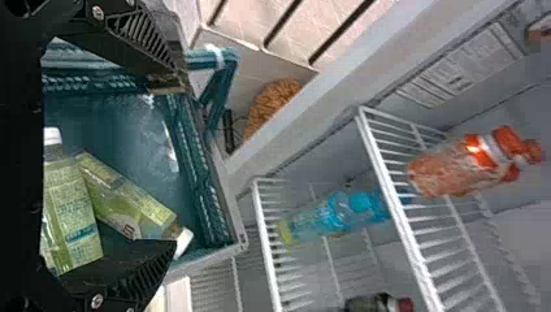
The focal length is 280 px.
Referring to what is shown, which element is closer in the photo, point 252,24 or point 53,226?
point 53,226

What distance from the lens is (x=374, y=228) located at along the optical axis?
754mm

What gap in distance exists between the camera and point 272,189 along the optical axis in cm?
65.8

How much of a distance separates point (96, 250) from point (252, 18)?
137.7 cm

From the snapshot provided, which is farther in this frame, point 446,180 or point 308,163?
point 308,163

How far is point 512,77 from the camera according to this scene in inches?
18.20

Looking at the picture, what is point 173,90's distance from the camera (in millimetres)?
172

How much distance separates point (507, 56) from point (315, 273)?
516 millimetres

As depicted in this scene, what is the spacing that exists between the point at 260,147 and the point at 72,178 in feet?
1.009

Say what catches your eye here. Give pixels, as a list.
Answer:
- basket (235, 235)

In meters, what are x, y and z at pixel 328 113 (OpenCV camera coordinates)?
(0.076, -0.064, 0.443)

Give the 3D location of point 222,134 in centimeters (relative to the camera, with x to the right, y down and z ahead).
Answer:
(-31.9, -11.3, 158.2)

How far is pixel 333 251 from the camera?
0.670 meters

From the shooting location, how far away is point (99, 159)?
10.17 inches

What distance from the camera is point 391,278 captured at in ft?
2.271

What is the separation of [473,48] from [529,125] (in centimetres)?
27.5

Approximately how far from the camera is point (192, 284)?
0.889 meters
